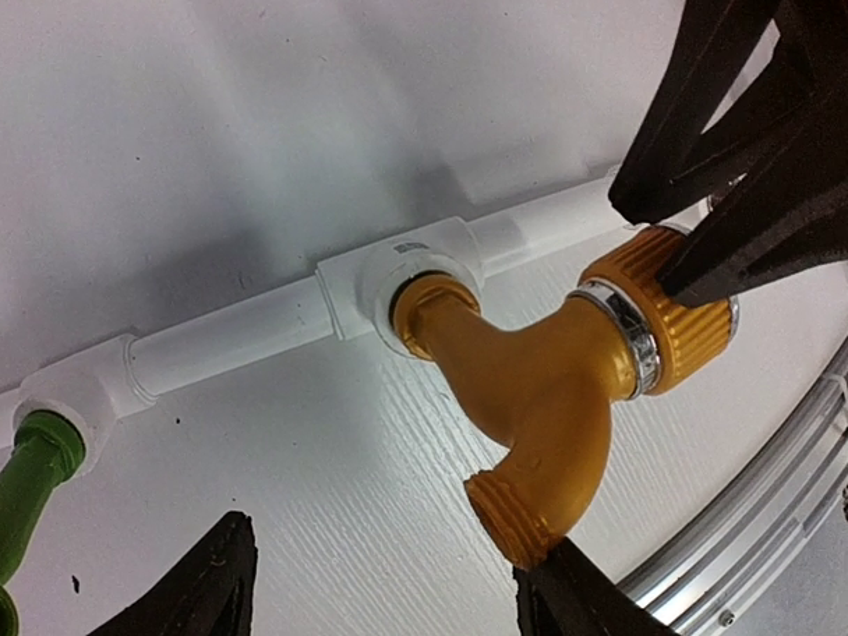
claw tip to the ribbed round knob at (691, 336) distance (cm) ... 7.9
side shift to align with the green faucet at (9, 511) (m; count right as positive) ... -0.111
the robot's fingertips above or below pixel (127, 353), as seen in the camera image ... below
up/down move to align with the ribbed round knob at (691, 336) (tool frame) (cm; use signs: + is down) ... -3.9
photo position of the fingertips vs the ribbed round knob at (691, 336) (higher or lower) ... lower
